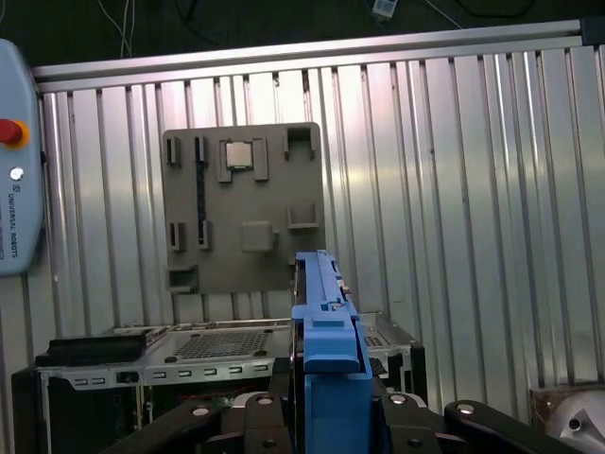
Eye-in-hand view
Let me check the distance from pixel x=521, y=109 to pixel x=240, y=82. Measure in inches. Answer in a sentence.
Measured in 3D, the distance from pixel x=521, y=109 to pixel x=240, y=82 is 15.1 in.
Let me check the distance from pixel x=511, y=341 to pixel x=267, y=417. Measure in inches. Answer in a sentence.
Measured in 3D, the distance from pixel x=511, y=341 to pixel x=267, y=417 is 19.8 in.
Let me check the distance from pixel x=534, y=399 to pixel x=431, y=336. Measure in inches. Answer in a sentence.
Measured in 3D, the distance from pixel x=534, y=399 to pixel x=431, y=336 is 6.2 in.
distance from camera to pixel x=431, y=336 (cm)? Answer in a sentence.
Relative to the camera, pixel x=431, y=336 sits at a depth of 50.2 cm.
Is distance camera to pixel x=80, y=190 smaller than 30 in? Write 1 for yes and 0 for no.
1
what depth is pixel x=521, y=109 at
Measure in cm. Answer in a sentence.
The distance between the lens and pixel x=521, y=109 is 50.7 cm.
